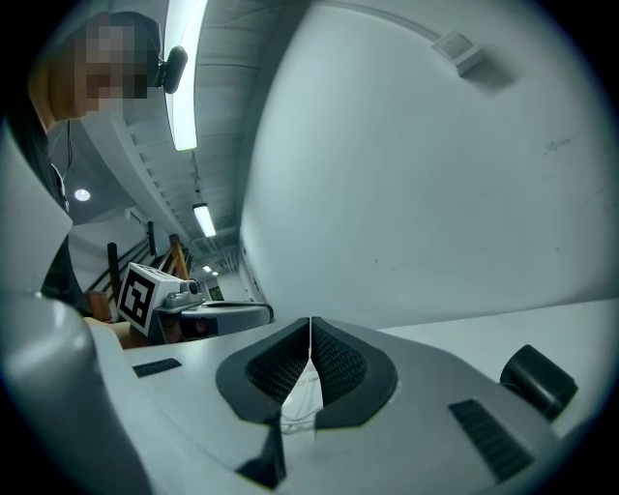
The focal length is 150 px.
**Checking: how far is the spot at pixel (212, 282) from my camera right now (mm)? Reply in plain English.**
The estimated depth of the spot at pixel (212, 282) from the camera is 3926 millimeters.

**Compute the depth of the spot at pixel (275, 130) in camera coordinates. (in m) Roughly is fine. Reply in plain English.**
The spot at pixel (275, 130) appears at a camera distance of 0.75 meters.

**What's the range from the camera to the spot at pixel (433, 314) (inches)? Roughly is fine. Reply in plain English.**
Seen from the camera, the spot at pixel (433, 314) lies at a depth of 13 inches.

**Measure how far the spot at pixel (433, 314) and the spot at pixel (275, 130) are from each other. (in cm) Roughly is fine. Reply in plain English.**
The spot at pixel (433, 314) and the spot at pixel (275, 130) sit about 118 centimeters from each other.

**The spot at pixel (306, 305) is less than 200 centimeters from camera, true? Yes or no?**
Yes.

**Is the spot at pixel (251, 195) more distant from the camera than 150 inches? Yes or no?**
No.

